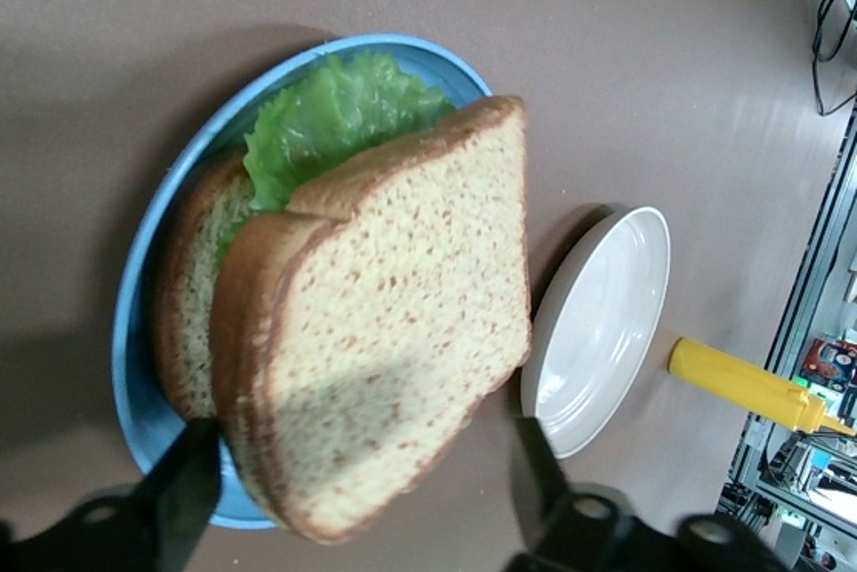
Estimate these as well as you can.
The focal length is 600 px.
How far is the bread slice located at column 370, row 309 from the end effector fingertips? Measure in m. The separation between the fingertips and the bread slice located at column 370, row 309 measures 0.036 m.
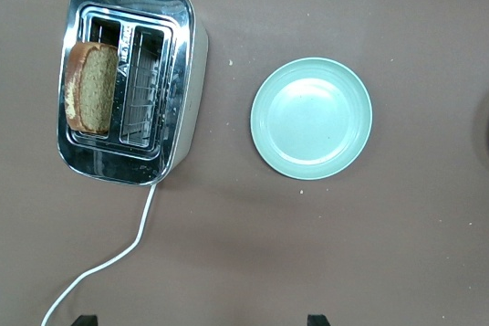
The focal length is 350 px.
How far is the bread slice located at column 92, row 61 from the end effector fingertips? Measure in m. The separation between the fingertips and the bread slice located at column 92, row 61 measures 0.338 m.
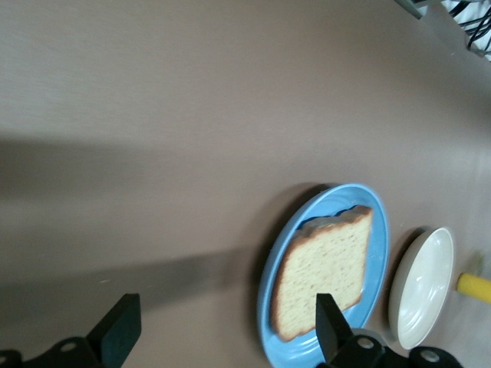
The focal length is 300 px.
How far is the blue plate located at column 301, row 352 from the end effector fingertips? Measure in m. The separation between the fingertips and the blue plate located at column 301, row 352 measures 0.193 m.
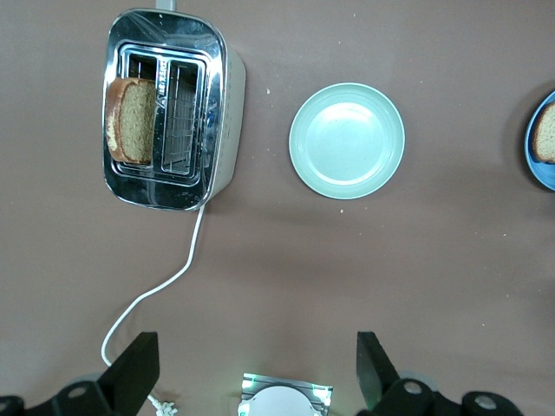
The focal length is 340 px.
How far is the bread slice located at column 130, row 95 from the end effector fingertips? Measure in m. The separation between the fingertips and the bread slice located at column 130, row 95 measures 0.350 m.
